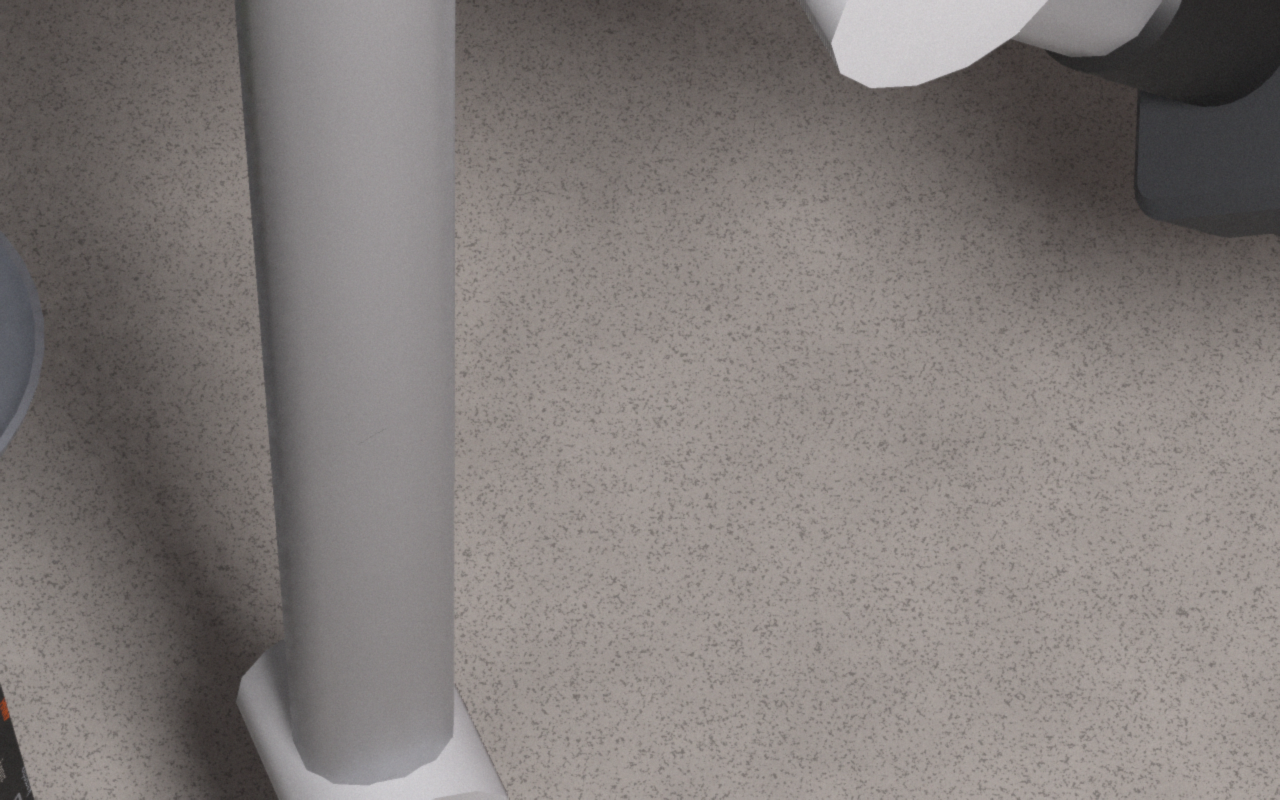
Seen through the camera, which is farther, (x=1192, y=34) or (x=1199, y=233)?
(x=1199, y=233)

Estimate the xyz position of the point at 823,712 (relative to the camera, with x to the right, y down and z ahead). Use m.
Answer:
(0.057, 0.098, 1.180)

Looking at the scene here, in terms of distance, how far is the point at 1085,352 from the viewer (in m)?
1.250

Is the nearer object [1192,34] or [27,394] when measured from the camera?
[1192,34]

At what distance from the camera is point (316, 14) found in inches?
26.88

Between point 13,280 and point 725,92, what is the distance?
0.255m

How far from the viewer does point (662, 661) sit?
1188mm

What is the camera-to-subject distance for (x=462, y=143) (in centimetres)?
129.1

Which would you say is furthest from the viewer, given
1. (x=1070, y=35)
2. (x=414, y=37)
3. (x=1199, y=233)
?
(x=1199, y=233)

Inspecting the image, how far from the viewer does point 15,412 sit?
1.202m

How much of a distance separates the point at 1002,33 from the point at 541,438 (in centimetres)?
46.2

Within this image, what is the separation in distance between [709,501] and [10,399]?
22.7 cm

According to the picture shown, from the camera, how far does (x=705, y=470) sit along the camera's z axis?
1225 millimetres

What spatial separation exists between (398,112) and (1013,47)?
63.2cm

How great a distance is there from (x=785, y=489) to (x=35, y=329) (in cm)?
24.6

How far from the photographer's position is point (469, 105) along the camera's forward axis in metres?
1.299

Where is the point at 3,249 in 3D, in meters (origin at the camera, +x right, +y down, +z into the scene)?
(-0.206, -0.049, 1.223)

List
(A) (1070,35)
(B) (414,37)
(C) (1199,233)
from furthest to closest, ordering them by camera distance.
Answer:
1. (C) (1199,233)
2. (A) (1070,35)
3. (B) (414,37)

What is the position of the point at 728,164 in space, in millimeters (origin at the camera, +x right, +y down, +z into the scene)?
(30, -80, 1288)

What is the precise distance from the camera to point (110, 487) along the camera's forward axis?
1.219m

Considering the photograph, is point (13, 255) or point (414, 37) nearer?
point (414, 37)

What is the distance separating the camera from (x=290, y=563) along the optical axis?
868 mm

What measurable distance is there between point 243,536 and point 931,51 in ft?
1.573
